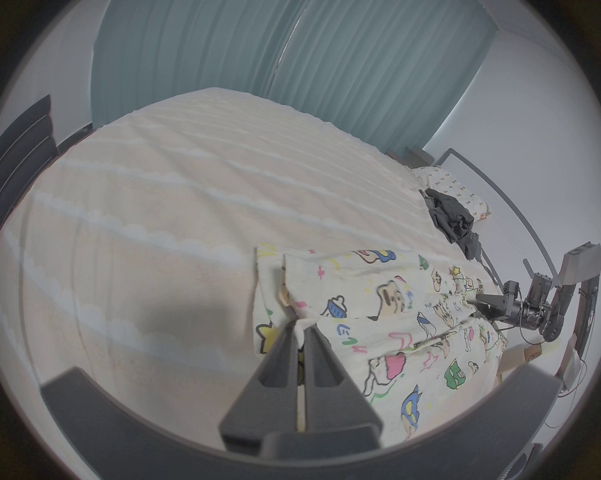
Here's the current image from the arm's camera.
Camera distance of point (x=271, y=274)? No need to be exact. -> 12 cm
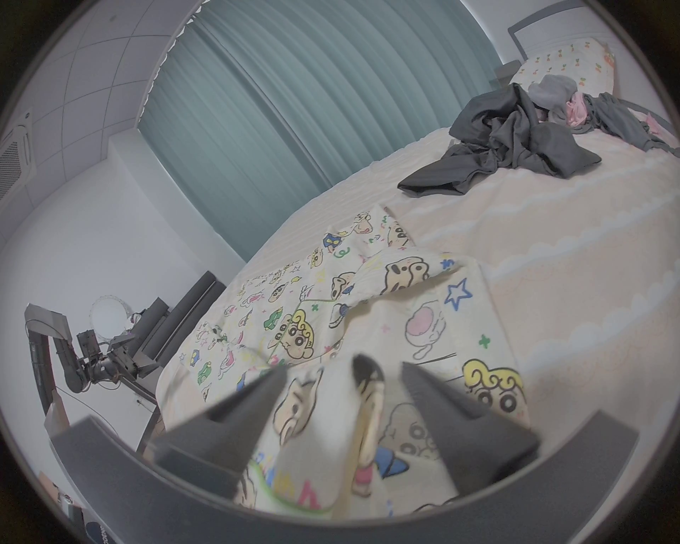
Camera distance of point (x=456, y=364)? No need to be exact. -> 9 cm
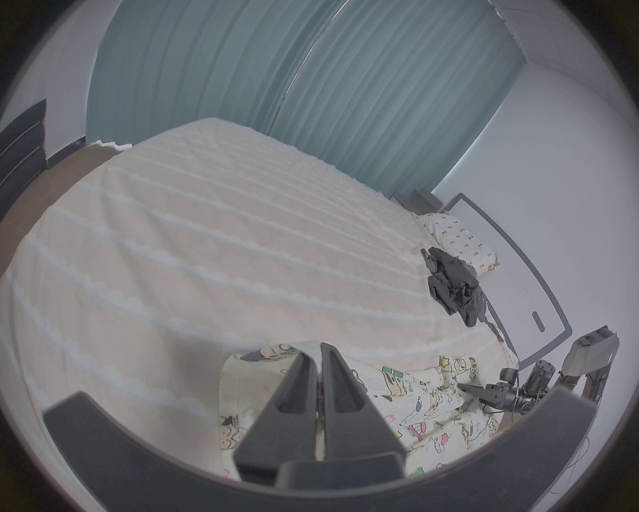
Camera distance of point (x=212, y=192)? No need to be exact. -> 31 cm
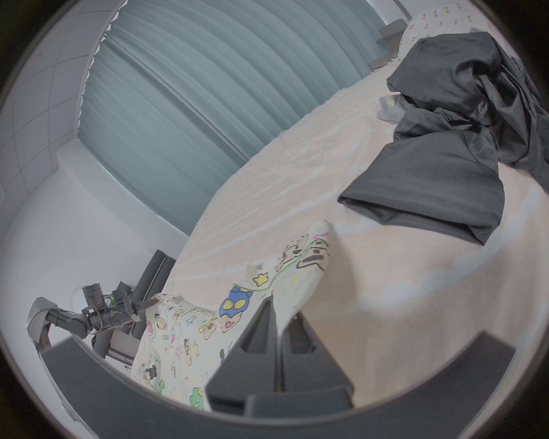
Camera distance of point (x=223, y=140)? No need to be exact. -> 118 cm
